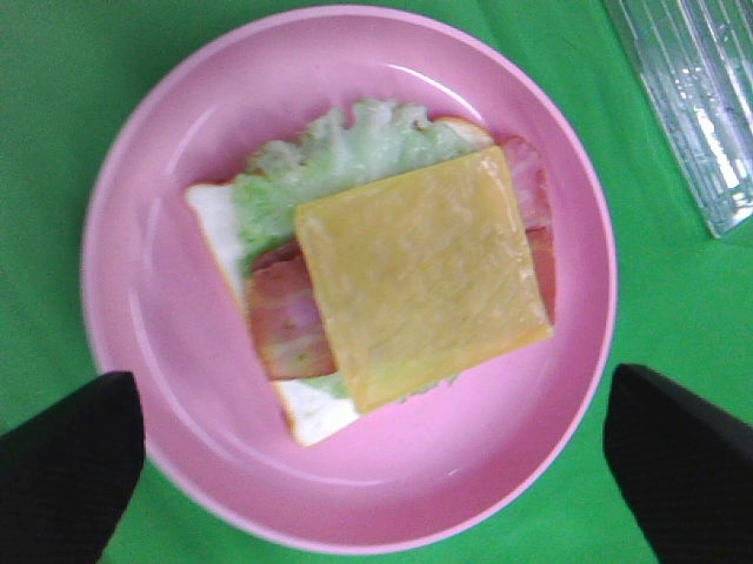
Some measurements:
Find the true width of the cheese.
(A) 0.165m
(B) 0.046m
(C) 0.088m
(C)
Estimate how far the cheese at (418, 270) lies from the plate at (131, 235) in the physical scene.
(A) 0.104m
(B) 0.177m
(A)
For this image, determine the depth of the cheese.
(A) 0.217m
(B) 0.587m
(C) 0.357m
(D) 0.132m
(A)
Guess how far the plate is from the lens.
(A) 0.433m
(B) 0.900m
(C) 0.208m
(C)
